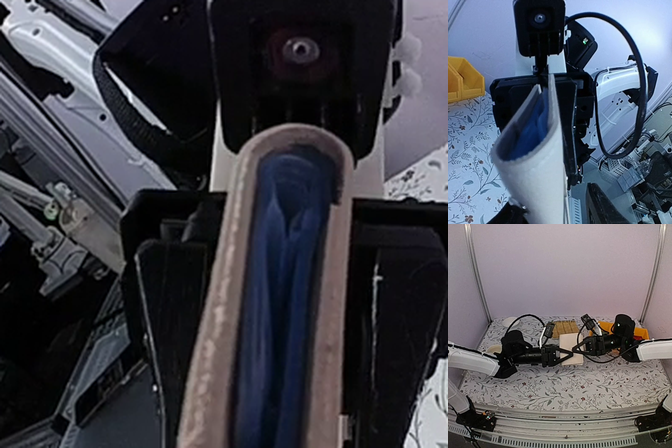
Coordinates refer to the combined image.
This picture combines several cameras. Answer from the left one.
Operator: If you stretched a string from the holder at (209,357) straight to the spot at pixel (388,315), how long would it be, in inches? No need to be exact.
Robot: 3 in
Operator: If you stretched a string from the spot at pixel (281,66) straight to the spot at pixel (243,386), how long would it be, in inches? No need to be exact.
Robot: 3 in
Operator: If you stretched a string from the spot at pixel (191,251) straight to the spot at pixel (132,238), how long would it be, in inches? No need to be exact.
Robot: 1 in
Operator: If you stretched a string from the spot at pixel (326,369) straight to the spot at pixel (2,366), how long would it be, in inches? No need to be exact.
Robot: 147 in
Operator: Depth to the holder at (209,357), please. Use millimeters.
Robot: 72 mm
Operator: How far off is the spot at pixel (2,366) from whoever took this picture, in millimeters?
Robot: 3409 mm
